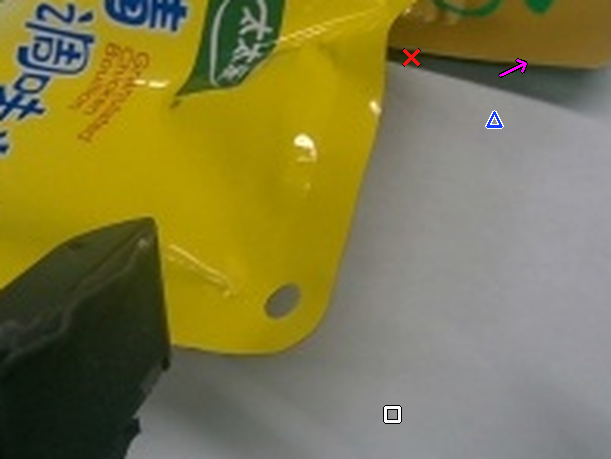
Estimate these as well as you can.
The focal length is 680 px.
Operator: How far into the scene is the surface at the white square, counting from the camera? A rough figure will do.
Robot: Its depth is about 14 cm.
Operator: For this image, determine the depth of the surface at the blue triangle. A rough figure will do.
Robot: About 18 cm.
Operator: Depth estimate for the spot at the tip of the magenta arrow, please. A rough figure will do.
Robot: That's 17 cm.
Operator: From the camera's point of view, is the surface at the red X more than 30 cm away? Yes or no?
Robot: No
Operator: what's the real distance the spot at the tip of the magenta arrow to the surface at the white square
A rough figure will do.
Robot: Best guess: 10 cm.
